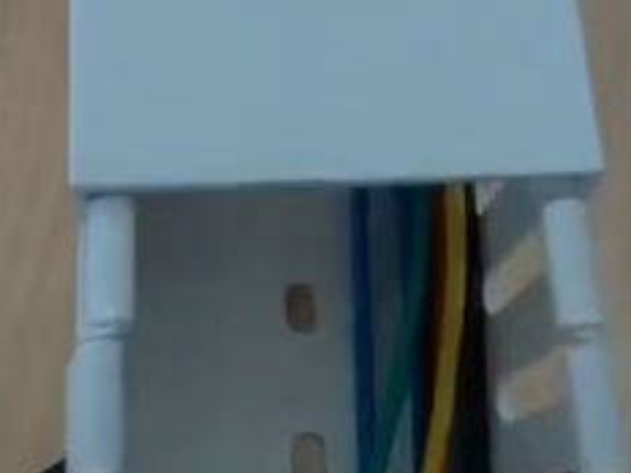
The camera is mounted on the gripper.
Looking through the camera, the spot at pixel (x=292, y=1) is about 93 mm away.
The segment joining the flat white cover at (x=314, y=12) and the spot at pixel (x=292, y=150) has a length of 16 mm.
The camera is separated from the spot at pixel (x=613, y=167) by 147 mm.
